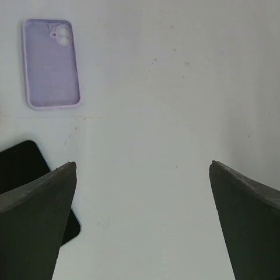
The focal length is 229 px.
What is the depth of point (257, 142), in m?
0.418
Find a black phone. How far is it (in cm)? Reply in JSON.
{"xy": [15, 171], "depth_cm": 30.1}
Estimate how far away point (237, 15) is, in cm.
49.6
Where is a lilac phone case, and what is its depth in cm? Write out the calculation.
Location: (51, 65)
Opposite edges: (24, 65), (75, 60)
Size in the image = √((75 − 24)² + (65 − 60)²) = 51 px
Real size ≈ 7.5 cm
Distance from the camera = focal length × real size ÷ size in the image = 229 × 7.5 ÷ 51 = 33.7 cm
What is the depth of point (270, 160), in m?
0.416
